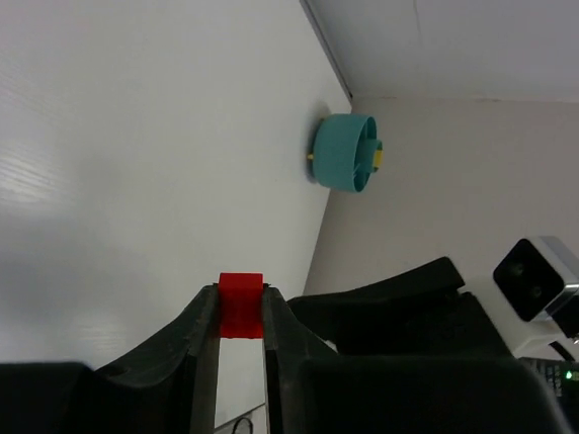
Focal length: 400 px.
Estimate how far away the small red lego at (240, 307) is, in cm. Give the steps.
Physical size ≈ 2.5 cm
Edge pixels: (240, 273), (240, 338)
Apparent size = 338 − 273 = 65 px
Depth = focal length × physical size ÷ apparent size = 400 × 2.5 ÷ 65 = 15.4 cm
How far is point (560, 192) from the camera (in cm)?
78.6
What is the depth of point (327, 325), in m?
0.259
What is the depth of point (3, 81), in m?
0.270
